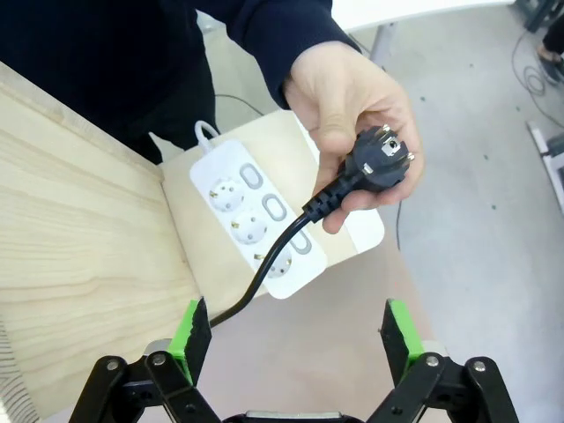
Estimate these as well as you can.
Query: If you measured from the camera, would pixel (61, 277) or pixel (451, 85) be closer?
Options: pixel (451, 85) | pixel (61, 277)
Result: pixel (61, 277)
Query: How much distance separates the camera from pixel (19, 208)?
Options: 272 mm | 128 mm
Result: 128 mm
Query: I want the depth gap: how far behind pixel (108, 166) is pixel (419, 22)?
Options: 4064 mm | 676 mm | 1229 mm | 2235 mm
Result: 1229 mm
